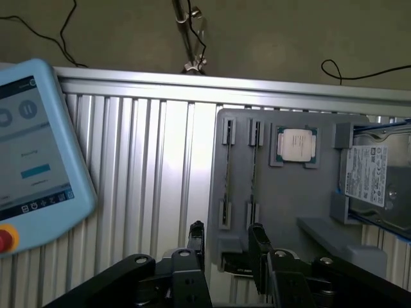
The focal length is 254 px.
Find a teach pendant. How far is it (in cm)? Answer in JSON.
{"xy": [32, 148], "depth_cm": 32.0}
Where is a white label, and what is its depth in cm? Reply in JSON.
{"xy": [366, 176], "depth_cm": 27.4}
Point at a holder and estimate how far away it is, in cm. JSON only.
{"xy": [321, 205], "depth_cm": 34.0}
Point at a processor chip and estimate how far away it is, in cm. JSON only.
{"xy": [295, 145], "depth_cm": 32.6}
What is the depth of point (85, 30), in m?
1.205
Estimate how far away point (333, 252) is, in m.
0.238
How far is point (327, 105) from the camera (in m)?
0.348
